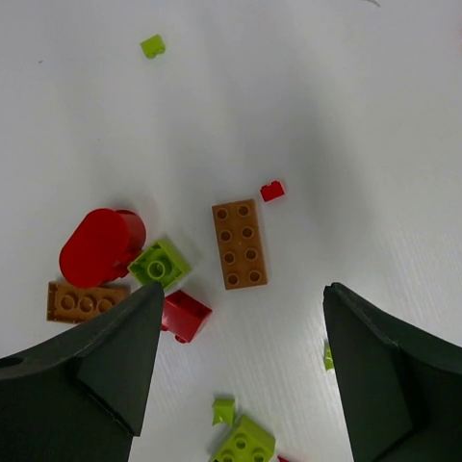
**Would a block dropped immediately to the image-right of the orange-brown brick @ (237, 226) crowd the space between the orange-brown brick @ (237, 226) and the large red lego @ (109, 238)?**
no

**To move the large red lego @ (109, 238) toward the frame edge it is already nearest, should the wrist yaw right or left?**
right

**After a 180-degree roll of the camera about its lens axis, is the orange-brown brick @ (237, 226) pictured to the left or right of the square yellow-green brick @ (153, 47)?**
left

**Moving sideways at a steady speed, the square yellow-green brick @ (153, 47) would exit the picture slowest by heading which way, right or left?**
right

